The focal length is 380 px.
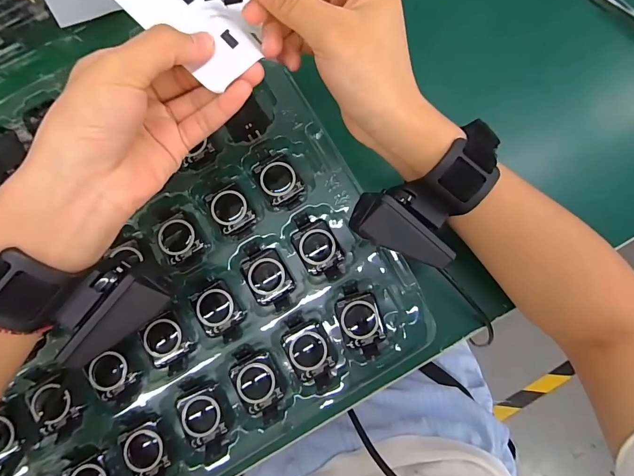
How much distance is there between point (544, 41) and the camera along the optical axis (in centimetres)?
39.8

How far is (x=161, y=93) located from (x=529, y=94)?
1.371ft

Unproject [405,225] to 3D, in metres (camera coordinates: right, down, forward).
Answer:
(0.056, -0.009, 0.232)

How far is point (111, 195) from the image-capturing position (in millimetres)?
188

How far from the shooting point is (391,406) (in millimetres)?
398

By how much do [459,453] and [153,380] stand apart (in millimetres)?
290

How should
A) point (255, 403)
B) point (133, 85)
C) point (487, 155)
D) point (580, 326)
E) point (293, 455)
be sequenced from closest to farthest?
point (133, 85)
point (487, 155)
point (580, 326)
point (255, 403)
point (293, 455)

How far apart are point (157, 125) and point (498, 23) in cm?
41.2

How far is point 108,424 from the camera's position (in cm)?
28.5

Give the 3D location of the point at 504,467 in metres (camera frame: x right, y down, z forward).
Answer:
(0.192, 0.233, 0.385)

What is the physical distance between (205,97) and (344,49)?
8.7 cm

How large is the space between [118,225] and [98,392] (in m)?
0.169

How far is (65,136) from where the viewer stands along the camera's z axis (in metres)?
0.168

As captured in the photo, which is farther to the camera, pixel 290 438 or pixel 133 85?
pixel 290 438

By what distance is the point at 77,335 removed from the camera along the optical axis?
212 mm

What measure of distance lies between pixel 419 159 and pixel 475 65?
0.338 meters

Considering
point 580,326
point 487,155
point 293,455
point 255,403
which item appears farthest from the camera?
point 293,455

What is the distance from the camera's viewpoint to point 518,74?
0.435 metres

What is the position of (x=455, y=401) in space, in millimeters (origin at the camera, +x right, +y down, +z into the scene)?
(148, 173, 401)

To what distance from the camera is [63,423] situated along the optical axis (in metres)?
0.292

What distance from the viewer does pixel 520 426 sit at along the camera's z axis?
960 mm

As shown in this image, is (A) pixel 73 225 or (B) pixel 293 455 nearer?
(A) pixel 73 225

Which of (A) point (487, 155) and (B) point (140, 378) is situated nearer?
(A) point (487, 155)
